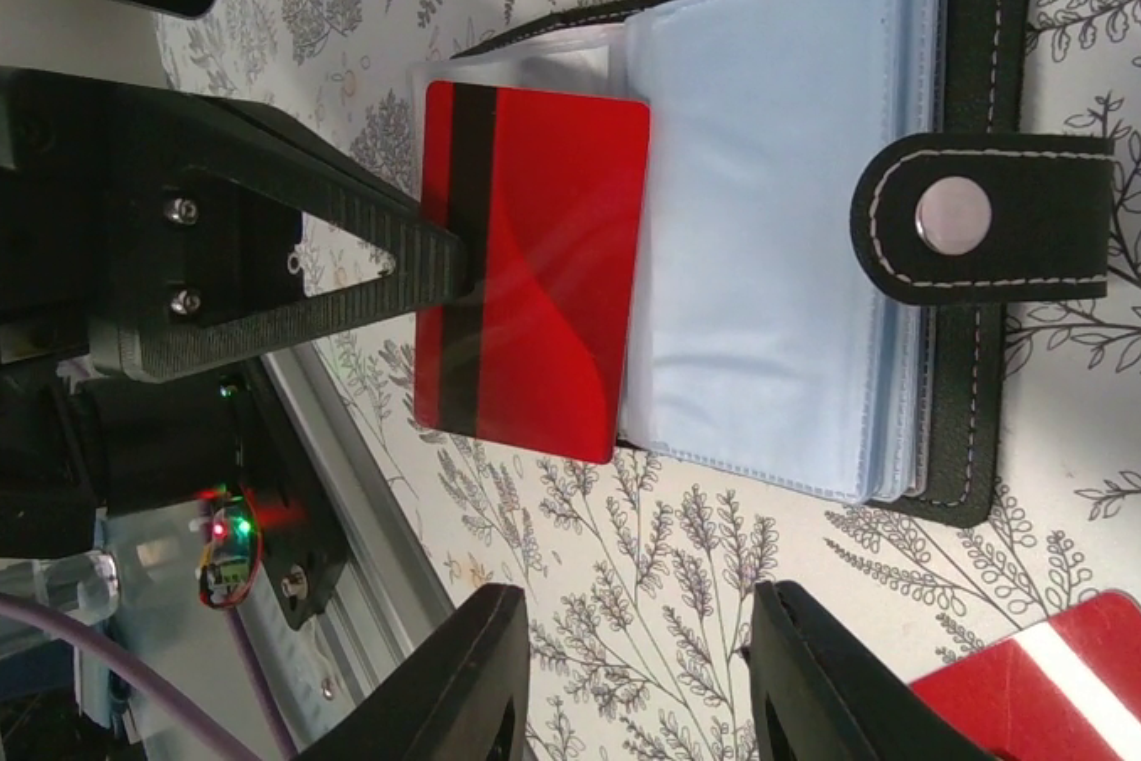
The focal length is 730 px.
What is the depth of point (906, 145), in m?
0.09
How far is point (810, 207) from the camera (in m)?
0.13
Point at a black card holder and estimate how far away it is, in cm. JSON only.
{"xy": [1039, 175], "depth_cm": 9.2}
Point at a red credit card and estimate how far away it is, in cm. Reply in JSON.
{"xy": [534, 155], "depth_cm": 16.2}
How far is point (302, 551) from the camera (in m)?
0.31
